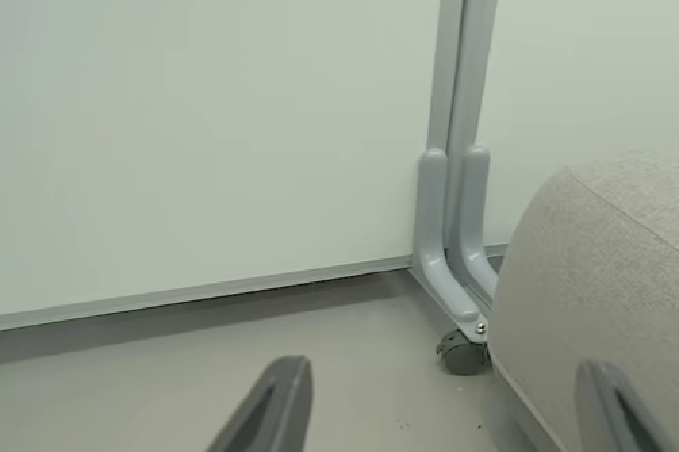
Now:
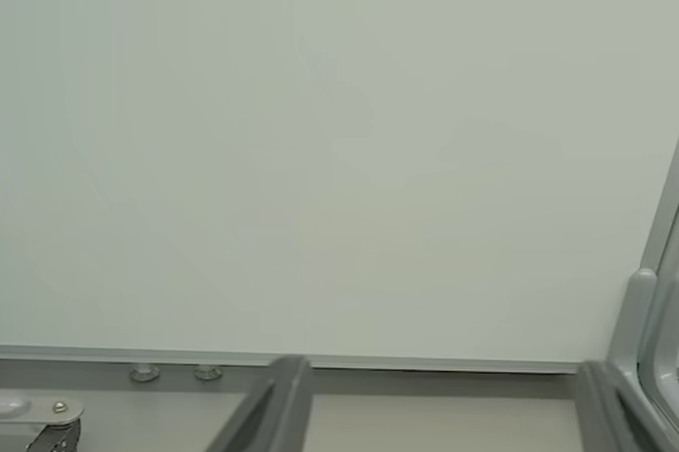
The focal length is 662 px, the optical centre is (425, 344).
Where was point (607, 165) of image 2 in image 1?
[370, 37]
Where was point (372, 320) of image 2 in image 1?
[144, 249]
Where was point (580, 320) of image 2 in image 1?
[377, 212]
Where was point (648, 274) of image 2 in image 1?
[437, 153]
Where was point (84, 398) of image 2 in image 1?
out of view
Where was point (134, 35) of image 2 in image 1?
out of view
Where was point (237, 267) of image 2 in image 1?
out of view
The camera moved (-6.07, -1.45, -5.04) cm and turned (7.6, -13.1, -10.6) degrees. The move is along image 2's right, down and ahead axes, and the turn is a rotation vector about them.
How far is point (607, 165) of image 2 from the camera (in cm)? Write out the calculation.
Match in image 1: (370, 37)
Lens distortion: small
Without the rotation = (370, 37) rotated by (-7.6, 13.1, 10.6) degrees = (568, 143)
Shift in x = 568 - 607 = -39 px
Pixels from centre = 568 - 425 = 143 px
Depth = (focal length × move right - pixels from centre × move ahead) / shift = (662 × (-6.07) - 143 × (-5.04)) / (-39) = (-4018.34 - (-720.72)) / (-39) = -3297.62 / (-39) = 84.6 cm
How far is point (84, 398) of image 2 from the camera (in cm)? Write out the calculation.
Match in image 1: out of view, so can't triangulate
Estimated depth ≈ 89.3 cm
